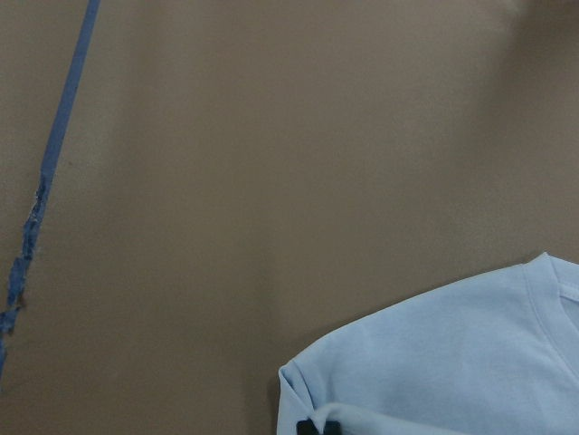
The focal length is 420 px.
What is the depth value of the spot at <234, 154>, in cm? 28.2 cm.
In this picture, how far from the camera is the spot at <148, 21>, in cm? 32.7 cm.
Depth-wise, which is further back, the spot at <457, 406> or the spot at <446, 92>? The spot at <446, 92>.
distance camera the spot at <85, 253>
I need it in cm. 25.3 cm.
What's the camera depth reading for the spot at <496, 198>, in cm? 27.3 cm.
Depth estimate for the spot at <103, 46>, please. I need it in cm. 31.7 cm.
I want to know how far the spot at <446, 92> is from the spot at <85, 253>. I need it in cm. 26.7 cm.
